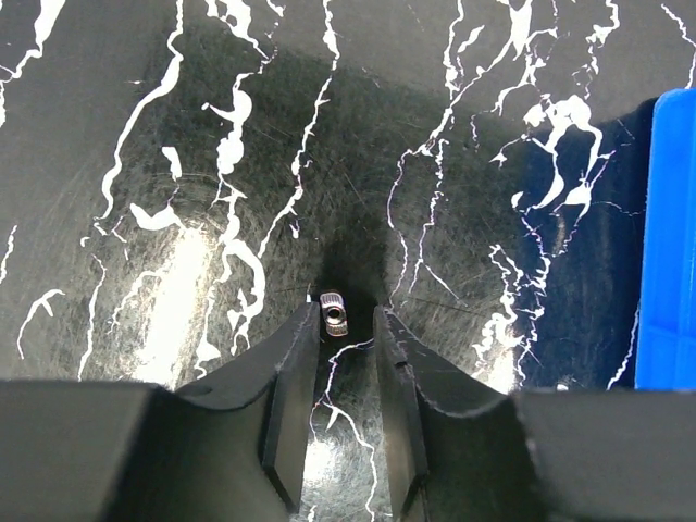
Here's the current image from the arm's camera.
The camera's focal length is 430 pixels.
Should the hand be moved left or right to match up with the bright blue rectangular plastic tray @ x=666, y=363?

Right, that's it.

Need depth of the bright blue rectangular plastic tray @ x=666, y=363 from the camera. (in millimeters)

147 mm from the camera.

